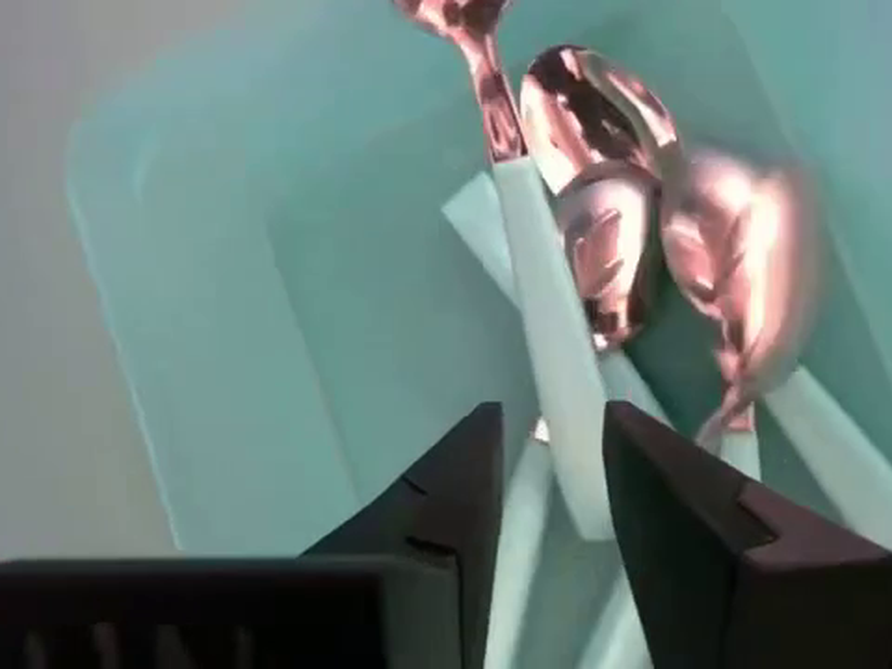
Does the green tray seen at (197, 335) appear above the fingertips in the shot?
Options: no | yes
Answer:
yes
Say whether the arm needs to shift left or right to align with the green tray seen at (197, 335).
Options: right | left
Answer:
left
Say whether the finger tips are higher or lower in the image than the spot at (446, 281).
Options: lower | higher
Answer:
lower
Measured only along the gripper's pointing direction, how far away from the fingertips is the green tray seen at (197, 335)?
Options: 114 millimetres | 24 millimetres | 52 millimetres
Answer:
114 millimetres
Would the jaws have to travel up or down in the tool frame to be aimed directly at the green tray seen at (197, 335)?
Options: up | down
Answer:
down
